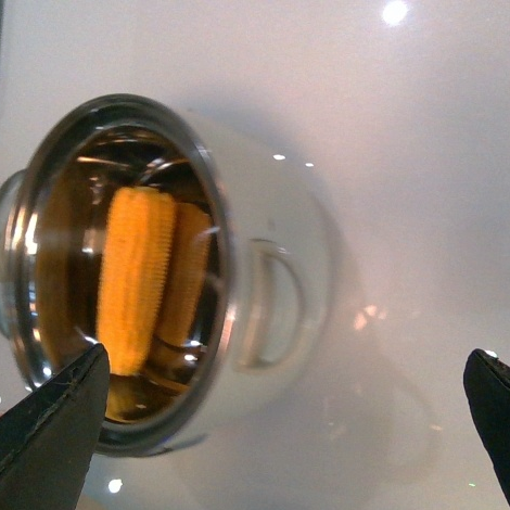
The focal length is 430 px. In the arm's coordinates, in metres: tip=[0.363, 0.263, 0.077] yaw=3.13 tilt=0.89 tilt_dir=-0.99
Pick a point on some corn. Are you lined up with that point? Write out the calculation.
Corn: at (140, 212)
Spot straight below the gripper: (455, 351)
Offset right in the picture: about -0.175 m
Offset up in the picture: about 0.091 m
Picture right, in the arm's axes = (cos(yaw), sin(yaw)) = (cos(3.13), sin(3.13)) = (-1.000, 0.012)
Picture up, in the arm's axes = (-sin(yaw), cos(yaw)) = (-0.012, -1.000)
Move = offset right * picture right + offset up * picture up = -0.175 * (-1.000, 0.012) + 0.091 * (-0.012, -1.000) = (0.174, -0.093) m
Target = tip + move = (0.363, 0.263) + (0.174, -0.093) = (0.537, 0.170) m
Length of the move = sqrt(0.174^2 + (-0.093)^2) = 0.197 m
Lined up (within 0.02 m)? 0.197 >= 0.02, so no
